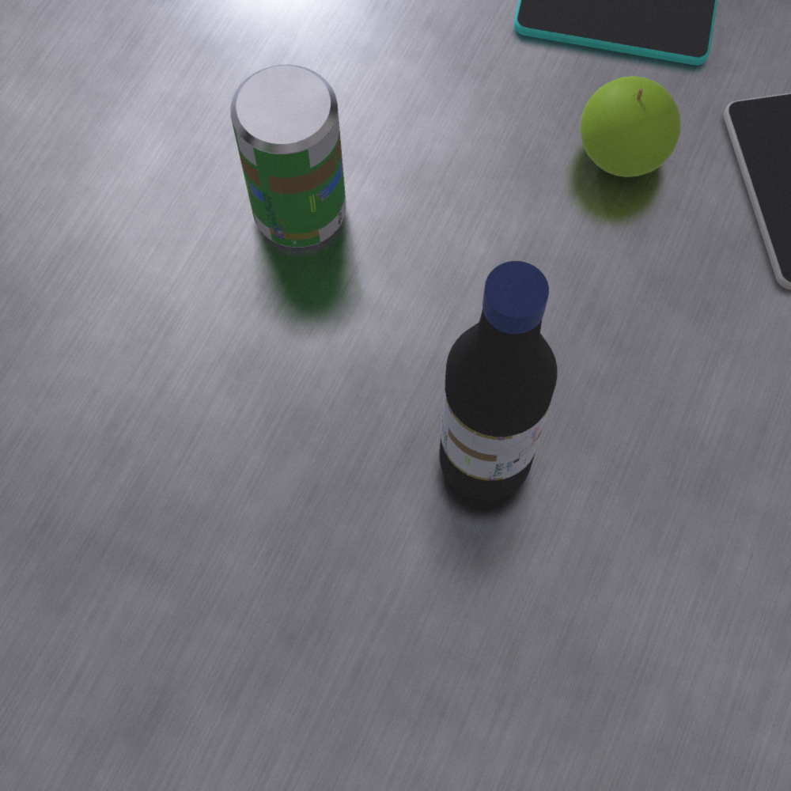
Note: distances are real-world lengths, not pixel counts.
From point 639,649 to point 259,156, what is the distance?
1.245ft

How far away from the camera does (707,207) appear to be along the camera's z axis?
0.83m

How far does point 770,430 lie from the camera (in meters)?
0.77

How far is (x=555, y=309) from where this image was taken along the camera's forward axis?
2.635 feet

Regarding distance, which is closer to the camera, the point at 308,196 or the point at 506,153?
the point at 308,196

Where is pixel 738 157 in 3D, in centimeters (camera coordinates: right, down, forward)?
(24.5, -17.0, 84.4)

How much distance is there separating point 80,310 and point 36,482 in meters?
0.12

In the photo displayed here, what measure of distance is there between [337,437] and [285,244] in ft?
0.48

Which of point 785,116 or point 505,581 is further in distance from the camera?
point 785,116

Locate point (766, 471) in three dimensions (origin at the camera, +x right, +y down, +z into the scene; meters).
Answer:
(0.239, 0.049, 0.758)

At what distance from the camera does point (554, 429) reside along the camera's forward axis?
770mm

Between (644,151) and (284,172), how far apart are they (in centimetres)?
24.7

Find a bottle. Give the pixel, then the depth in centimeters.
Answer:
(498, 387), 60.5 centimeters

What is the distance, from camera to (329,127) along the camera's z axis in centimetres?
71.9

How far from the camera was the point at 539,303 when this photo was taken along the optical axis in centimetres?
54.7

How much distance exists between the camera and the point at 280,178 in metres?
0.74

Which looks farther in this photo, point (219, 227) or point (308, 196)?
point (219, 227)

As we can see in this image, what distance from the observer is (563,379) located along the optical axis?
78.3 cm
